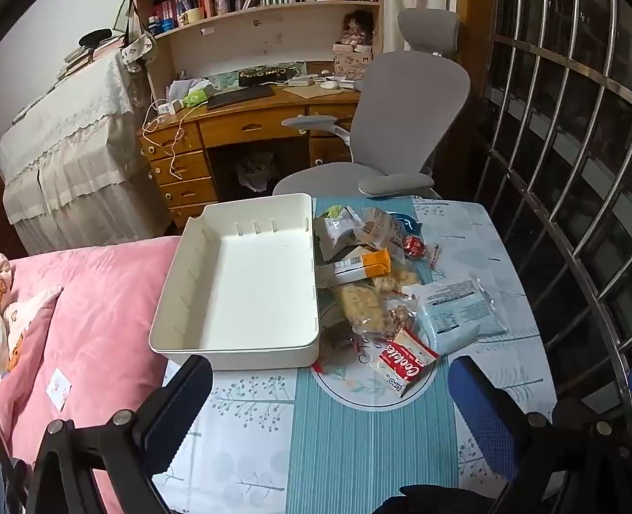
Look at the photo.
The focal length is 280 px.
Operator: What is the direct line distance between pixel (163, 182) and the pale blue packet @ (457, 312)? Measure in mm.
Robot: 1445 millimetres
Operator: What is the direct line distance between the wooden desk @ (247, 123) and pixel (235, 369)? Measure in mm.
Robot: 1059 millimetres
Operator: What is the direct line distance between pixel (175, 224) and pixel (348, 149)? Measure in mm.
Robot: 1141 millimetres
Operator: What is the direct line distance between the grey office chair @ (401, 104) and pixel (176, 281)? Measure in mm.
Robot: 840 millimetres
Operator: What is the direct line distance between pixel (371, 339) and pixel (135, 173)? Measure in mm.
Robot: 1453 millimetres
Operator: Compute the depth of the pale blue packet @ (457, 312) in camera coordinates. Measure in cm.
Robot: 41.3 centimetres
